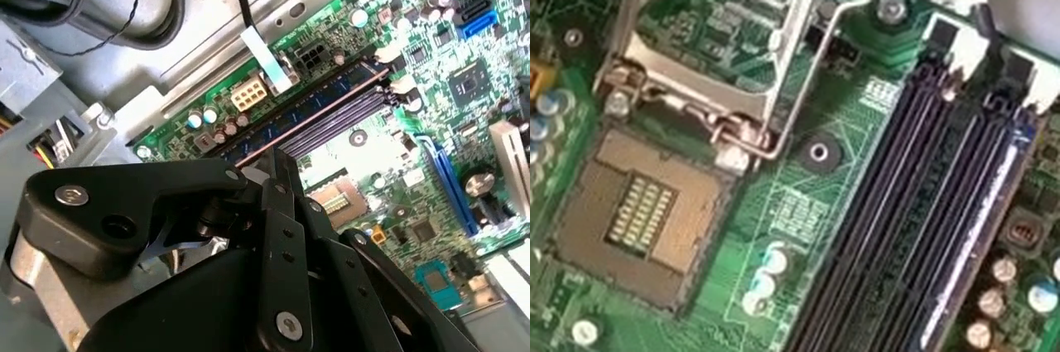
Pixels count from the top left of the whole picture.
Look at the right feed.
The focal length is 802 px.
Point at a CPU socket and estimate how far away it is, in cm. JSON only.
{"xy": [654, 221], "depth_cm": 22.0}
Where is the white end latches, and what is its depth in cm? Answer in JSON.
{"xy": [1030, 73], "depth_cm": 19.8}
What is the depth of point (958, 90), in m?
0.204
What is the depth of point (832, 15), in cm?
20.4
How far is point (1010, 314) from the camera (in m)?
0.216
